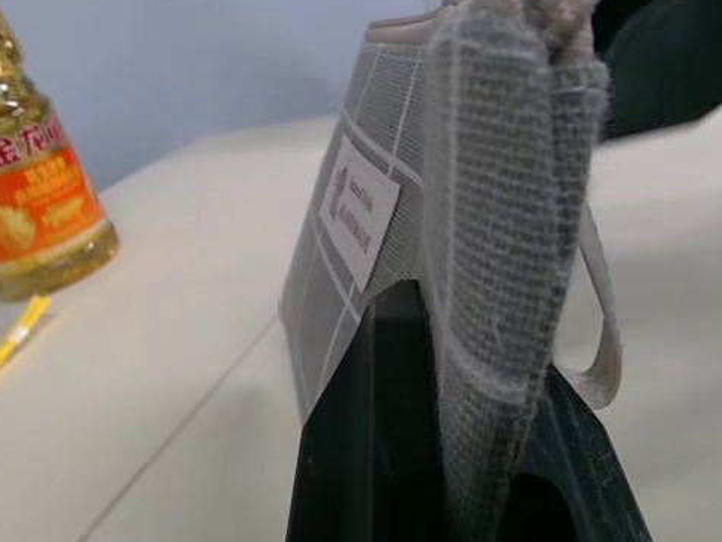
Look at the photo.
Operator: Point to the white label, then give the depth in inches. If it isn't there, say unknown.
Robot: <362, 194>, 5.6 inches
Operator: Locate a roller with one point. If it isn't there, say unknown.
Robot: unknown
